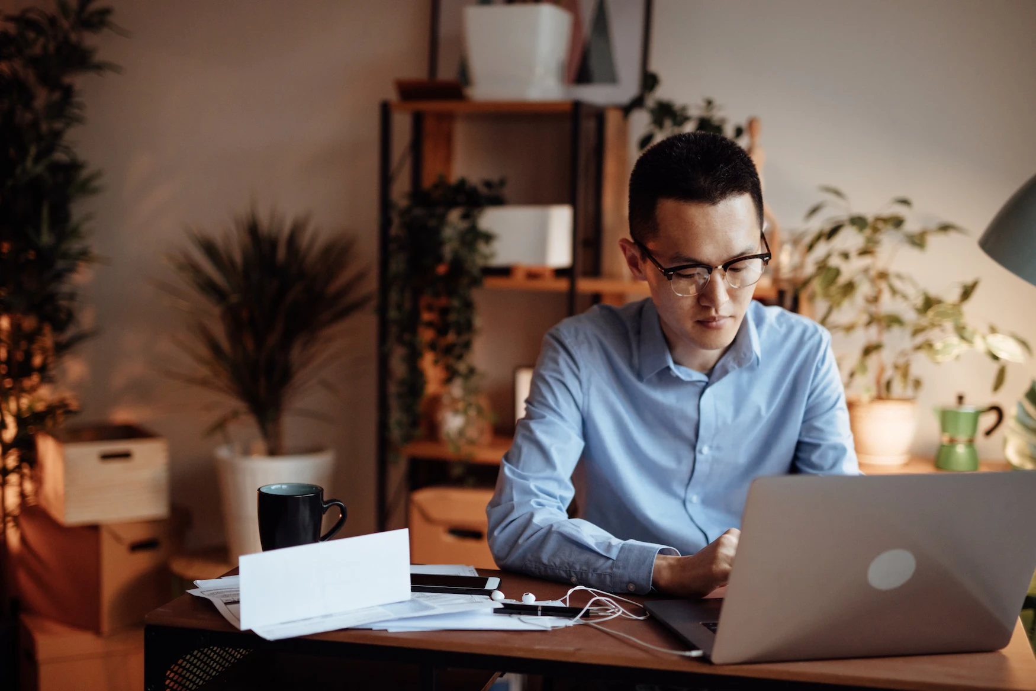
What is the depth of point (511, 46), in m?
2.775
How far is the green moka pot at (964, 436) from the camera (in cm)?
257.6
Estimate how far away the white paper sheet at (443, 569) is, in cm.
135.0
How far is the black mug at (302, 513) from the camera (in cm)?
115.8
